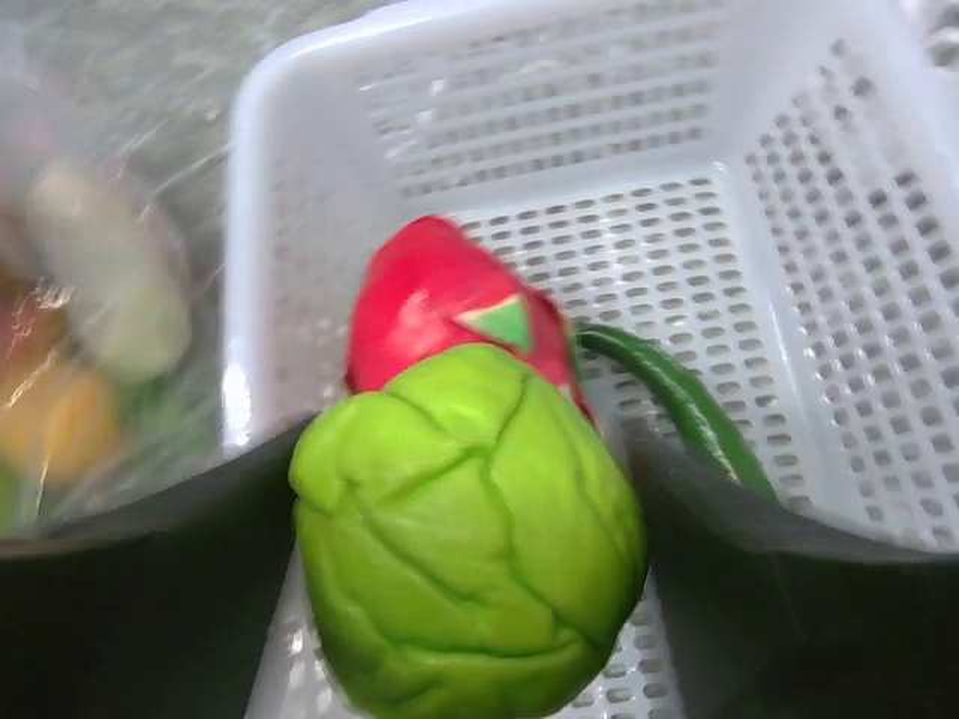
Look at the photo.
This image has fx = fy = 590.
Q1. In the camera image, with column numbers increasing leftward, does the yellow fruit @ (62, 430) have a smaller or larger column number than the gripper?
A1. Larger

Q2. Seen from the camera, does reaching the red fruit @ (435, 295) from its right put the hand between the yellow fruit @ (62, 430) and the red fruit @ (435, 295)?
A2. No

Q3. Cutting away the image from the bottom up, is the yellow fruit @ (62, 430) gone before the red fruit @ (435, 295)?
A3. Yes

